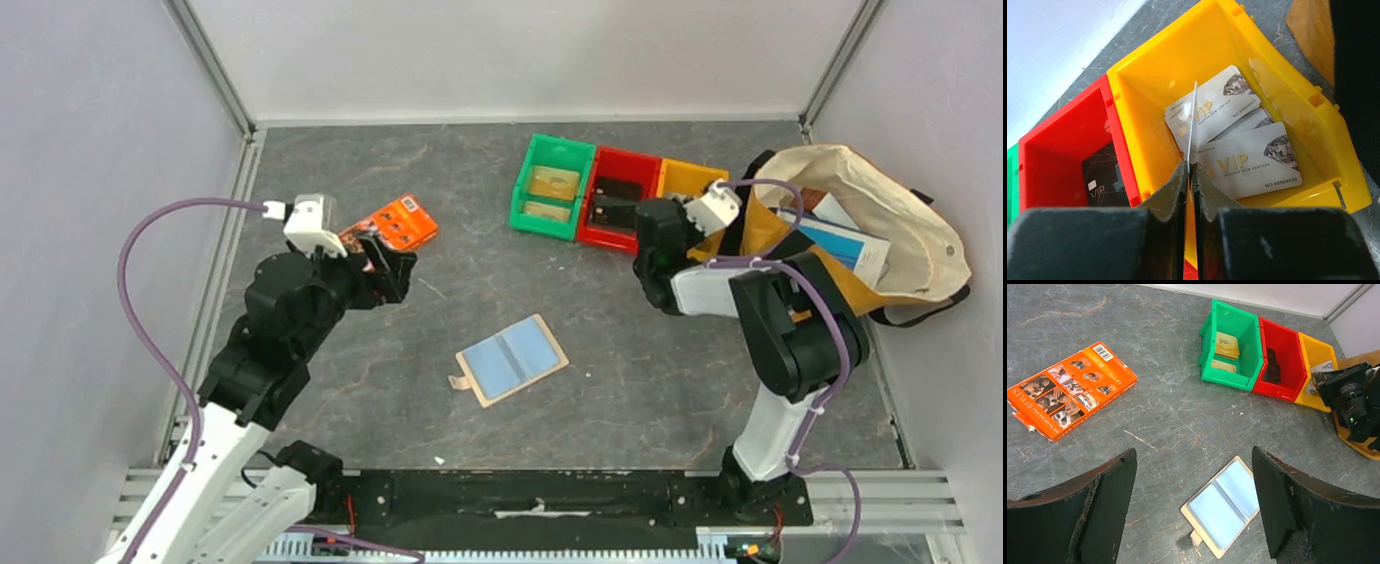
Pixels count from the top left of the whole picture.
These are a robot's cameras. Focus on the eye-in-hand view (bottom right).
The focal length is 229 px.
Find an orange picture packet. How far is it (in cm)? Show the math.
Location: (1066, 389)
Opposite edges: (1021, 423), (1114, 355)
Apparent span = sqrt((1114 - 1021)^2 + (423 - 355)^2) = 115 px
Real span ≈ 18.5 cm
Distance from the camera = focal length * real span / apparent span = 229 * 18.5 / 115 = 36.8 cm
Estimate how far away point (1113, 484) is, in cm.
10.7
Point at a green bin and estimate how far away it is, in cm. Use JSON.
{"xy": [1226, 345], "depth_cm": 55.0}
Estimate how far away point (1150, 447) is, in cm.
40.5
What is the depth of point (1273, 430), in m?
0.527
